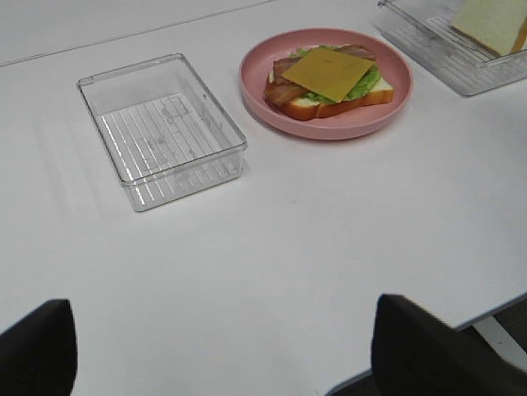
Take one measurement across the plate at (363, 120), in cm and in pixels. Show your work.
Physical size ≈ 20.4 cm
Opposite edges: (240, 84), (412, 84)
Size in pixels = 412 − 240 = 172 px
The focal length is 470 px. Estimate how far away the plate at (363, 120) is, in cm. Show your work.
Distance from the camera = focal length × physical size ÷ size in pixels = 470 × 20.4 ÷ 172 = 55.7 cm
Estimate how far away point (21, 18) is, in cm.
74.8
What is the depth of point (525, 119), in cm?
55.4
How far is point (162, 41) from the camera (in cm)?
69.3
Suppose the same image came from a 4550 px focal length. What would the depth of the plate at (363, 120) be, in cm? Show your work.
Distance from the camera = focal length × physical size ÷ size in pixels = 4550 × 20.4 ÷ 172 = 539.7 cm
